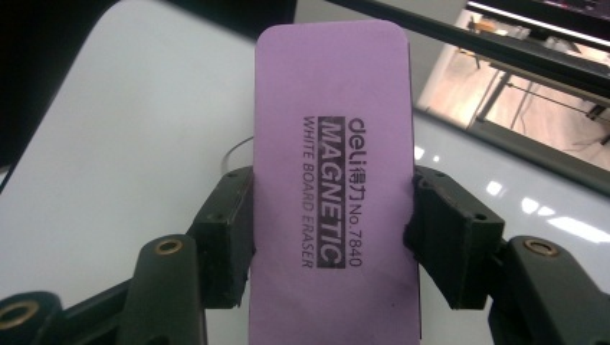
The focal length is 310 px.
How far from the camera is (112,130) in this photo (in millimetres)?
164

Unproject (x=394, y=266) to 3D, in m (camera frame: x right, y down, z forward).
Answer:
(0.027, 0.028, 0.093)

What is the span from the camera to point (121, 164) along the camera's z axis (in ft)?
0.520

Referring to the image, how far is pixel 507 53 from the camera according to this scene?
3.010 ft

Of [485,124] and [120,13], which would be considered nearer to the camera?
[120,13]

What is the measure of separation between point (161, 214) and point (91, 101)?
3.26 inches

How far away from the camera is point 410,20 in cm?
92.9

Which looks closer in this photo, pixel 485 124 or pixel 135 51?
pixel 135 51

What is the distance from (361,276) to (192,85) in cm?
12.0

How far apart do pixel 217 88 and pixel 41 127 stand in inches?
4.60

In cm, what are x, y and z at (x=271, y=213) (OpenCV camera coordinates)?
(-1.0, 1.2, 9.4)

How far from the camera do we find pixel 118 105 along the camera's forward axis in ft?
0.544

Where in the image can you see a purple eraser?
(334, 178)

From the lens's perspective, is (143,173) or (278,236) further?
(143,173)

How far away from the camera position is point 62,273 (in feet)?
0.516

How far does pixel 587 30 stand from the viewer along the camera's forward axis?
1199mm

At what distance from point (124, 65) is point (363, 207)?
0.507ft

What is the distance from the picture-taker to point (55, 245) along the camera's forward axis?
0.162 m
